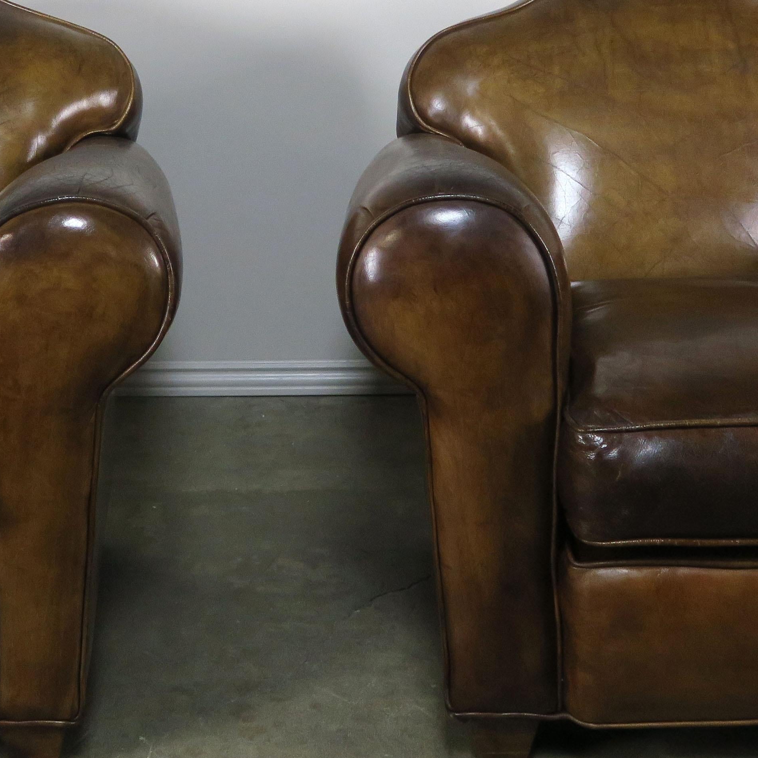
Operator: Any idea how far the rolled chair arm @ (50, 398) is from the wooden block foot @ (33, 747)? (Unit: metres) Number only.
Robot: 0.37
